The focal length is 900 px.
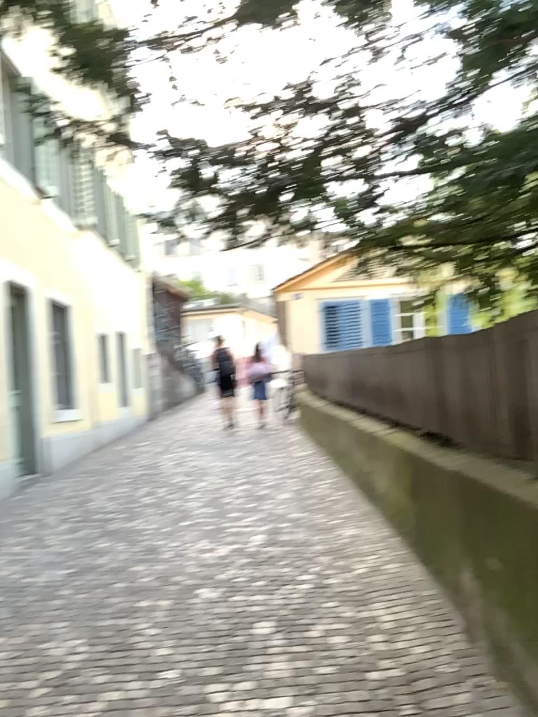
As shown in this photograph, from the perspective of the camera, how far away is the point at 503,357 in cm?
380

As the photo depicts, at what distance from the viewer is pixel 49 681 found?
3823mm

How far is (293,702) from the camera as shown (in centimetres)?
350

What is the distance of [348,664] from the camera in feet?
12.7

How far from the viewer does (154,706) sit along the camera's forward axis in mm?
3515

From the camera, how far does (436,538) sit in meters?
4.89

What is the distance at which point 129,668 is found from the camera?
12.9ft

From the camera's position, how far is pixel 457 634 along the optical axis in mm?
4127

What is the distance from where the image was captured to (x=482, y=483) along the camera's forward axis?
147 inches
